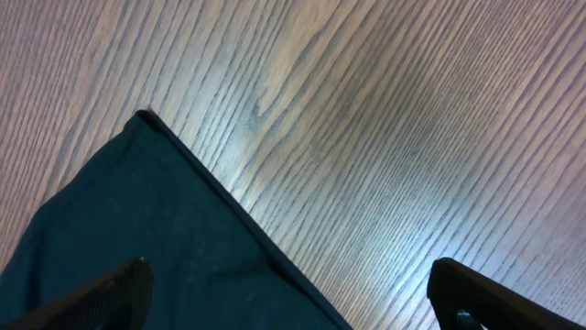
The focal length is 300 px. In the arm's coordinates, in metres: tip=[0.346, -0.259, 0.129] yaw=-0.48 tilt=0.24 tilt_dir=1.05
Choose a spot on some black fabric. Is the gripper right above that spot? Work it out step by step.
Black fabric: at (145, 206)
Going straight down, the gripper lands at: (289, 176)
Gap right in the picture ≈ -0.112 m
Gap up in the picture ≈ -0.025 m
Picture right, in the arm's axes = (cos(yaw), sin(yaw)) = (cos(-0.48), sin(-0.48)) = (0.887, -0.462)
Picture up, in the arm's axes = (-sin(yaw), cos(yaw)) = (0.462, 0.887)
Move = gap right × picture right + gap up × picture up = -0.112 × (0.887, -0.462) + (-0.025) × (0.462, 0.887) = (-0.111, 0.030) m
New position = tip + move = (0.346, -0.259) + (-0.111, 0.030) = (0.235, -0.229) m
Distance to move = √((-0.111)² + 0.030²) = 0.115 m
Lined up (within 0.02 m)? 0.115 ≥ 0.02, so no
